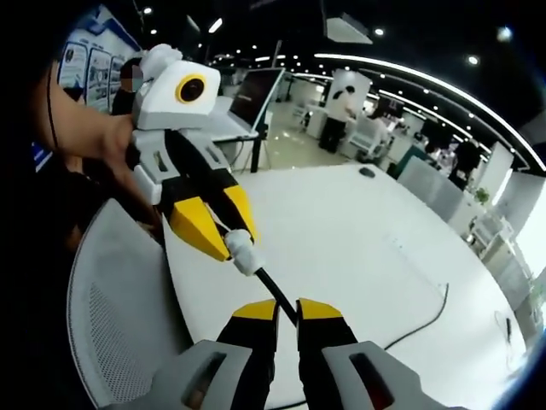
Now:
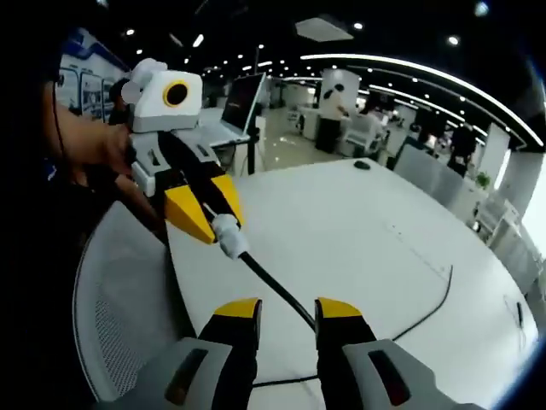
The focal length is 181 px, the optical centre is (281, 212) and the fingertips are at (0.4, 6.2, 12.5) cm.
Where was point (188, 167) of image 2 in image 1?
[197, 174]
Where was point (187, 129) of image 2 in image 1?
[197, 128]
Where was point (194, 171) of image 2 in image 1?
[205, 179]
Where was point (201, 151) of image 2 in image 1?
[212, 156]
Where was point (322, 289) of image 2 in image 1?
[314, 292]
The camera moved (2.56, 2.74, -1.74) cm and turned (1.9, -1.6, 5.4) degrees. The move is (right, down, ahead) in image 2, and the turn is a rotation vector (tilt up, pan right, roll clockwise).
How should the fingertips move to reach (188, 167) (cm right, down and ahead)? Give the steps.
In image 1: (197, 174)
Lens distortion: too large to triangulate
Depth: about 15.1 cm
Right of the camera: about -8.8 cm
Down from the camera: about -4.2 cm
Offset = (right, down, depth) - fingertips = (-8.8, -4.2, 15.1) - (0.4, 6.2, 12.5) = (-9.2, -10.4, 2.6) cm
Between the fingers? no
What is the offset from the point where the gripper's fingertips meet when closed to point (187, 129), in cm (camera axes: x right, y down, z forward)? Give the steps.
In image 1: (197, 128)
Lens distortion: too large to triangulate
Depth: about 16.3 cm
Right of the camera: about -10.3 cm
Down from the camera: about -9.1 cm
Offset = (right, down, depth) - fingertips = (-10.3, -9.1, 16.3) - (0.4, 6.2, 12.5) = (-10.7, -15.3, 3.8) cm
Between the fingers? no
